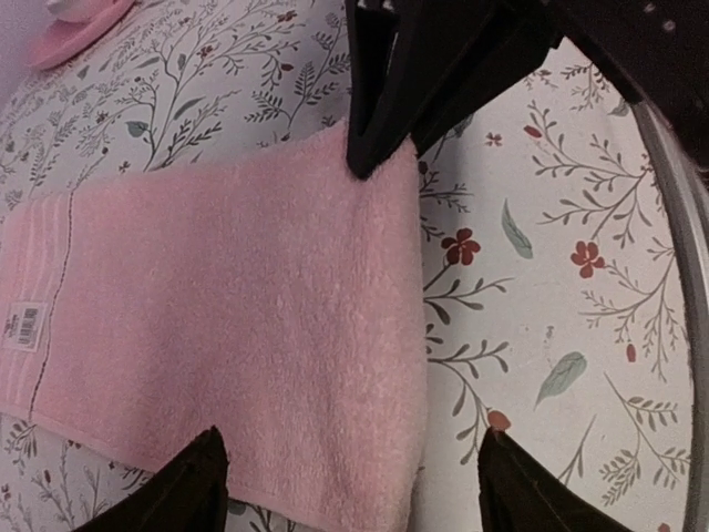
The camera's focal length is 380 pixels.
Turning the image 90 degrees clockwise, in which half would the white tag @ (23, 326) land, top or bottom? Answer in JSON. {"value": "top"}
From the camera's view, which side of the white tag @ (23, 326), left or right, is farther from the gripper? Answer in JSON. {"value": "left"}
